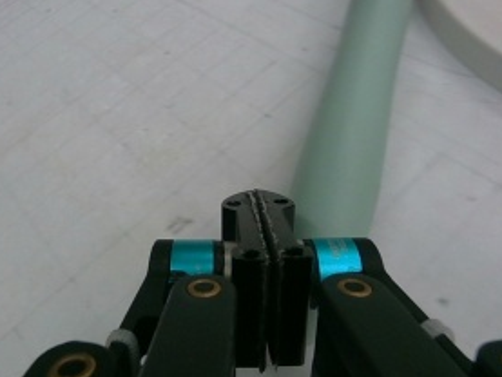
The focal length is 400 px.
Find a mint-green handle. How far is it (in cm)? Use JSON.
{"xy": [334, 189], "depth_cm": 9.8}
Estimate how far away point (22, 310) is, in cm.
13.4
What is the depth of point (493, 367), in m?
0.052
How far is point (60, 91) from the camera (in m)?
0.190
